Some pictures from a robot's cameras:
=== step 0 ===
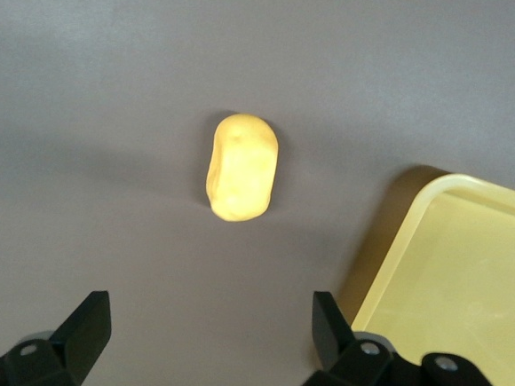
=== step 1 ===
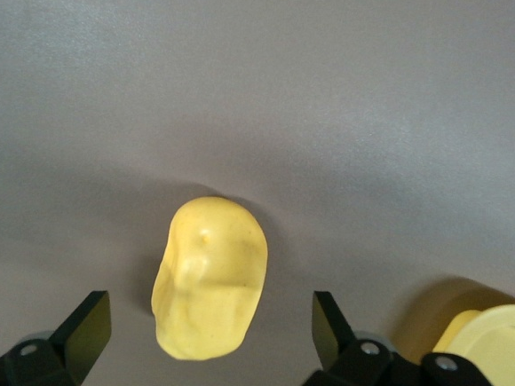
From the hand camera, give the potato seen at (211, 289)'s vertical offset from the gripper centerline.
In the gripper's own frame, the potato seen at (211, 289)'s up/down displacement from the approach line is 0.006 metres up.
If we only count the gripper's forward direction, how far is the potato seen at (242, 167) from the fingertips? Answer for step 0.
The gripper's remaining advance to be level with the potato seen at (242, 167) is 0.136 metres.
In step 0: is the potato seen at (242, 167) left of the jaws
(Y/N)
N
